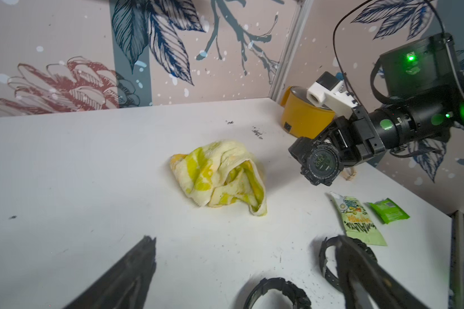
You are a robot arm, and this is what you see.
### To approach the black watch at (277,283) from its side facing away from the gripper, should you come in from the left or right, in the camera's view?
Right

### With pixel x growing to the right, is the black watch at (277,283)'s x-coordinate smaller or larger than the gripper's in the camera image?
Larger

